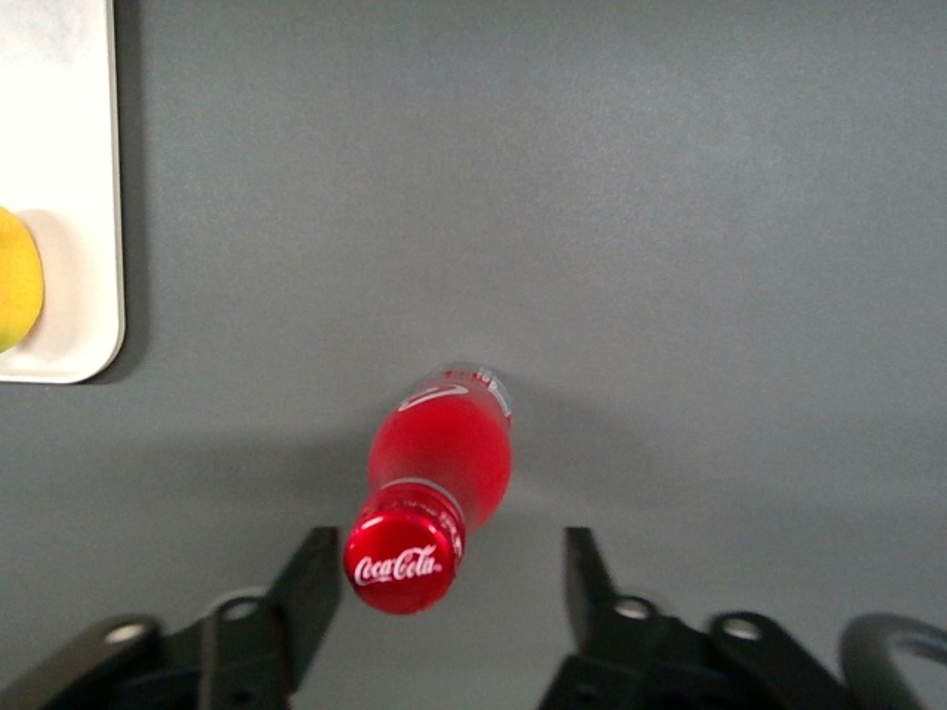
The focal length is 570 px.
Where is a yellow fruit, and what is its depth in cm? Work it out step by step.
Pixel: (15, 281)
Edges: (22, 222), (22, 340)
Size in the image = 340 - 222 = 118 px
Actual size: about 6.1 cm
Depth = focal length * actual size / size in the image = 570 * 6.1 / 118 = 29.5 cm
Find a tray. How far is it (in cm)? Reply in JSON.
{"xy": [67, 193], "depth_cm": 30.3}
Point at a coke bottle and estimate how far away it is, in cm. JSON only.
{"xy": [437, 481], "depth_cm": 15.7}
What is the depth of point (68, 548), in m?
0.325
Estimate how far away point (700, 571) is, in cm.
31.5
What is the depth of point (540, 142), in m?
0.294
